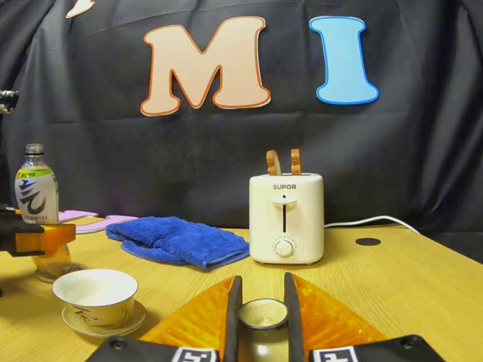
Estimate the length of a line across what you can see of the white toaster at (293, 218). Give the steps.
Physical size ≈ 13.2 cm
Opposite edges: (249, 218), (323, 218)
Size in the image = 323 - 249 = 74 px
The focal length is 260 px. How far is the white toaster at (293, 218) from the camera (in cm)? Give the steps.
Depth = focal length * physical size / size in the image = 260 * 13.2 / 74 = 46.4 cm
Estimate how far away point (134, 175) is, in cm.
79.1
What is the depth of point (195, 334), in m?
0.081
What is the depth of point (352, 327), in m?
0.085
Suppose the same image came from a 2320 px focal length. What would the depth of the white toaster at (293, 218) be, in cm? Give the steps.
Depth = focal length * physical size / size in the image = 2320 * 13.2 / 74 = 413.8 cm
